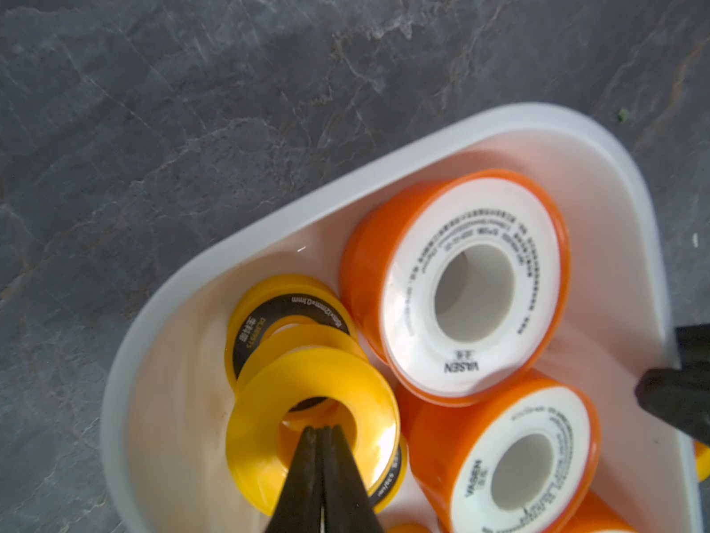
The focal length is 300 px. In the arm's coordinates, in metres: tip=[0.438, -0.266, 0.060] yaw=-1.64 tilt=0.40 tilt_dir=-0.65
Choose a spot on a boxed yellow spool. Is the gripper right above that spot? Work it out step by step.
Boxed yellow spool: pixel (267, 443)
Going straight down, the gripper lands at: (319, 431)
Offset right in the picture ≈ -0.017 m
Offset up in the picture ≈ 0.001 m
Picture right, in the arm's axes = (cos(yaw), sin(yaw)) = (cos(-1.64), sin(-1.64)) = (-0.069, -0.998)
Picture up, in the arm's axes = (-sin(yaw), cos(yaw)) = (0.998, -0.069)
Move = offset right · picture right + offset up · picture up = -0.017 · (-0.069, -0.998) + 0.001 · (0.998, -0.069) = (0.002, 0.017) m
Goal = tip + move = (0.438, -0.266) + (0.002, 0.017) = (0.440, -0.249) m
Length of the move = √(0.002² + 0.017²) = 0.017 m
Lined up (within 0.02 m)? 0.017 < 0.02, so yes
